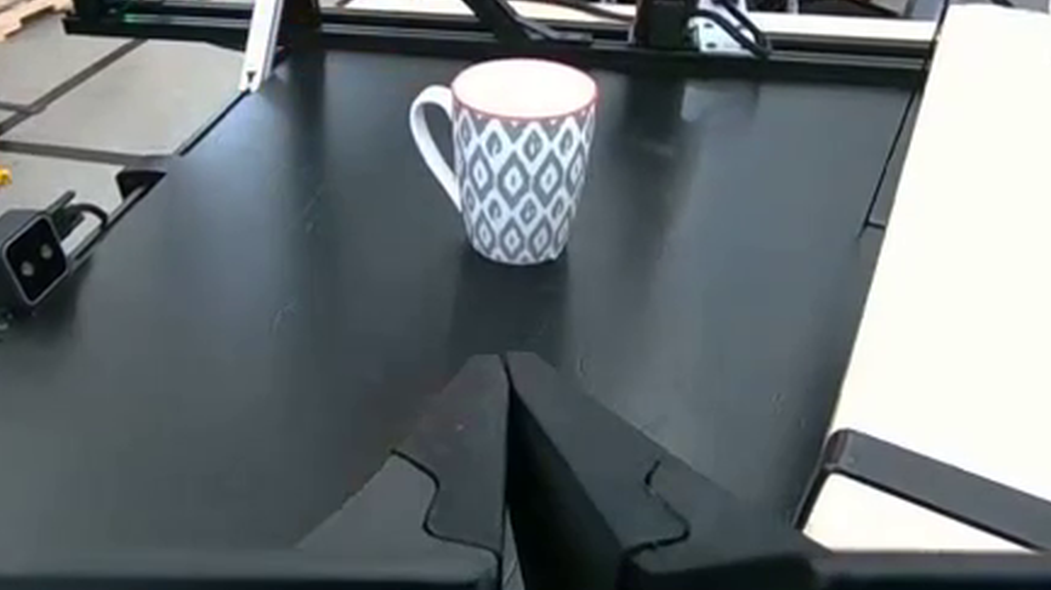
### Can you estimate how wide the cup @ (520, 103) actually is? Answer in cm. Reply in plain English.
The estimated width of the cup @ (520, 103) is 9.3 centimetres.

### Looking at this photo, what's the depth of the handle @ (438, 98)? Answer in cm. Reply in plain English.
The picture puts the handle @ (438, 98) at a depth of 44.7 centimetres.

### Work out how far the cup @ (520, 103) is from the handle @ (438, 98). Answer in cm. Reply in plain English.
The Euclidean distance from the cup @ (520, 103) to the handle @ (438, 98) measures 4.9 centimetres.

